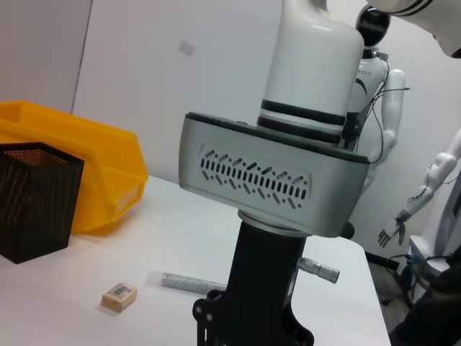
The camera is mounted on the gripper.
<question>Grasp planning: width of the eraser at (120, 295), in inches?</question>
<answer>1.3</answer>
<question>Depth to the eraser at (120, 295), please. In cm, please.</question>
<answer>43.5</answer>
